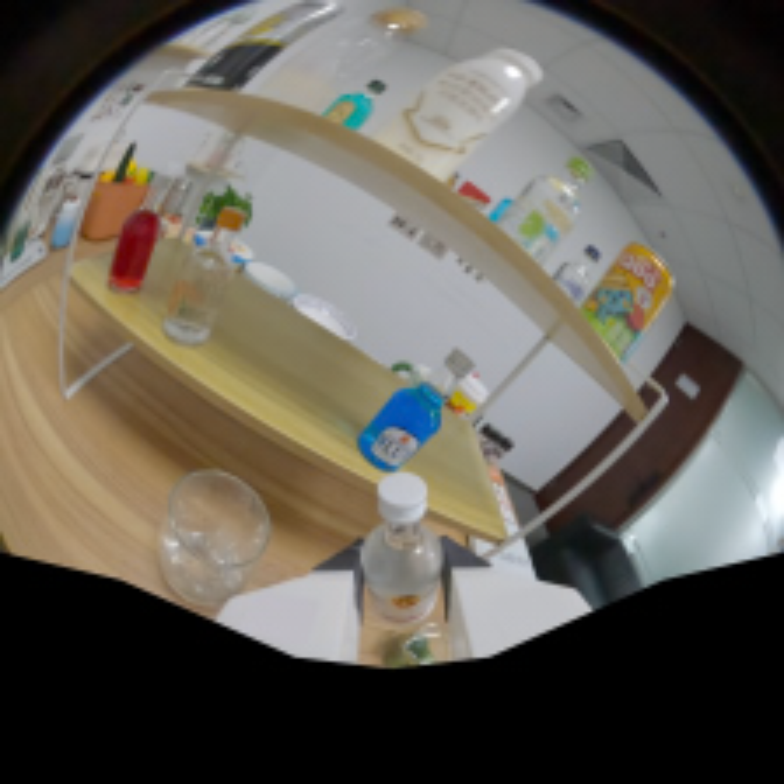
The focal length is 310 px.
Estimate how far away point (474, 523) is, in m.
0.238
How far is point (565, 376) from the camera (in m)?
2.205
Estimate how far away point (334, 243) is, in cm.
175.6
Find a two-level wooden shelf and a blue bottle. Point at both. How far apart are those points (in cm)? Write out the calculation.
Two-level wooden shelf: pixel (264, 351), depth ~ 23.6 cm
Blue bottle: pixel (404, 428), depth ~ 20.2 cm
Offset in the image plane ~ 12.8 cm
Depth offset = 23.6 - 20.2 = 3.4 cm
Straight-line distance = sqrt(offset in the image plane**2 + depth offset**2) = sqrt(12.8**2 + 3.4**2) = 13.2 cm
